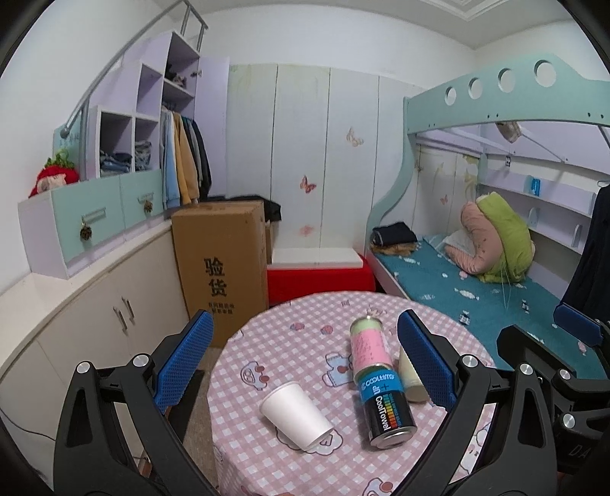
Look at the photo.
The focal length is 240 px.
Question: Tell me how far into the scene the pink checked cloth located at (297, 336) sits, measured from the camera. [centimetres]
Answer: 46.7

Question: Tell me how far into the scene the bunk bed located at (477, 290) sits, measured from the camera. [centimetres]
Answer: 111.4

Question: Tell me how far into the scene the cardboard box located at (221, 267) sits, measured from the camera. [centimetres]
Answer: 110.6

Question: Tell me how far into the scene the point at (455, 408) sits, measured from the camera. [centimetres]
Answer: 4.4

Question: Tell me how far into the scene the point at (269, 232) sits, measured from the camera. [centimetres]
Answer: 150.2

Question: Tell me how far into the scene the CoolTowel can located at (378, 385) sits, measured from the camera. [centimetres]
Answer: 27.4

